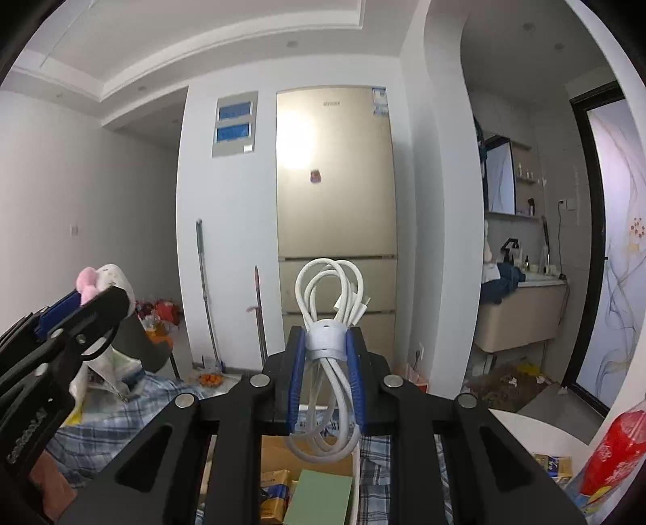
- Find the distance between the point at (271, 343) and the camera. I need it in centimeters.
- 167.9 centimeters.
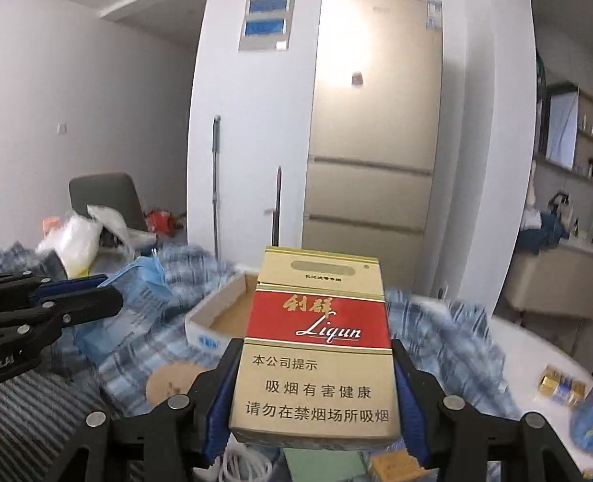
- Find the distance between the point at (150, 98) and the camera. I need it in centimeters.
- 278.9 centimeters.
